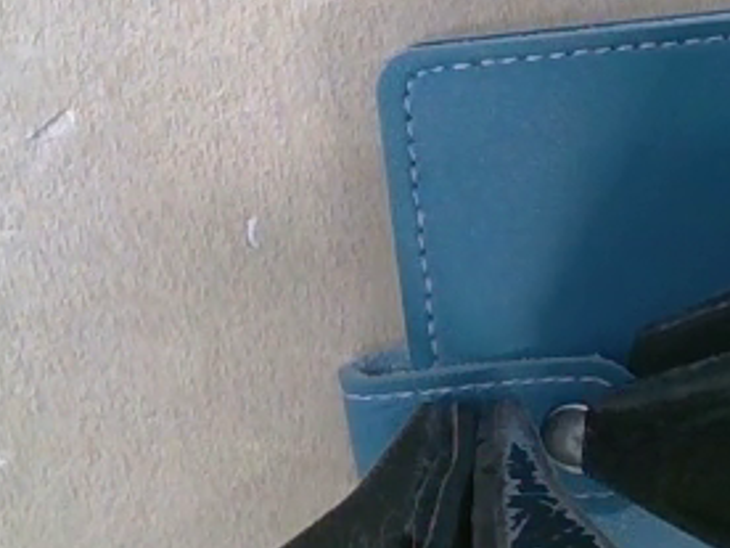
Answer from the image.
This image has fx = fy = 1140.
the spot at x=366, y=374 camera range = 15.6 centimeters
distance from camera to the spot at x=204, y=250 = 15.9 centimeters
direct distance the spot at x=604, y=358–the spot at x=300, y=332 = 4.3 centimeters
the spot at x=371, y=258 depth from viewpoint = 16.1 centimeters
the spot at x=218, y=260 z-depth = 15.9 centimeters
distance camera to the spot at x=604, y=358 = 14.7 centimeters
